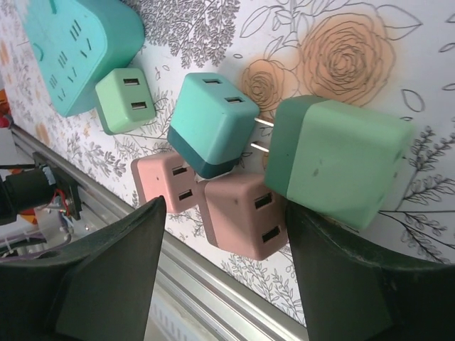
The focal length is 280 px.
**Question:** Compute the distance along the gripper's forward axis from the finger tips to the pink plug at (160, 174). [metres] Leave out the unit.
**Answer:** 0.036

**Question:** The pink plug at (160, 174) is on the left or the right of the end effector?
**Answer:** left

**Question:** Left/right offset of the green plug at (337, 152) with respect to the end effector, in metres?
**Answer:** right by 0.040

